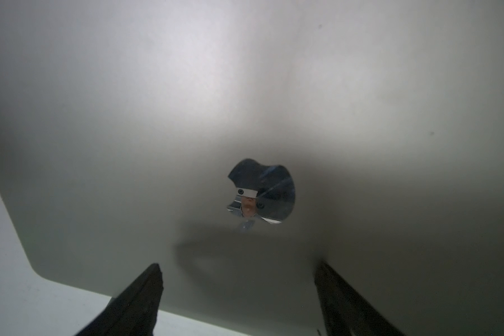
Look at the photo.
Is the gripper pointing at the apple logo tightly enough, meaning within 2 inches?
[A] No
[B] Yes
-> B
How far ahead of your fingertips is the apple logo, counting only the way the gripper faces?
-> 0.4 inches
